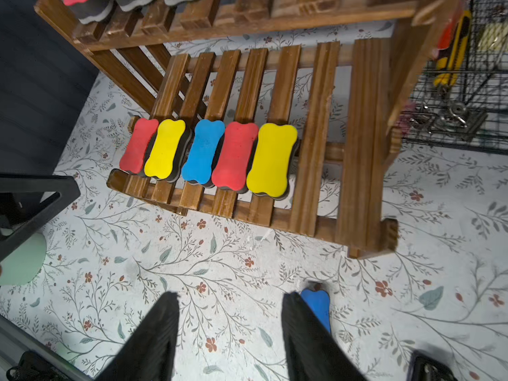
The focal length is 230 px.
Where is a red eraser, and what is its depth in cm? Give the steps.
Location: (230, 172)
Edges: (226, 187), (242, 124)
Apparent size = √((242 - 226)² + (187 - 124)²) = 65 px
True size ≈ 6.8 cm
Distance from the camera = focal length · true size / apparent size = 230 · 6.8 / 65 = 24.1 cm
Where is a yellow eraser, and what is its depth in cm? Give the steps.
Location: (277, 137)
Edges: (265, 193), (278, 125)
Apparent size = √((278 - 265)² + (193 - 125)²) = 69 px
True size ≈ 6.8 cm
Distance from the camera = focal length · true size / apparent size = 230 · 6.8 / 69 = 22.7 cm
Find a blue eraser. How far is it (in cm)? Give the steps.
Location: (209, 130)
Edges: (193, 182), (211, 121)
Apparent size = √((211 - 193)² + (182 - 121)²) = 64 px
True size ≈ 7.1 cm
Distance from the camera = focal length · true size / apparent size = 230 · 7.1 / 64 = 25.5 cm
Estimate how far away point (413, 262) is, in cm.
29.7
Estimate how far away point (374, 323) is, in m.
0.289
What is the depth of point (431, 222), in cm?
30.5
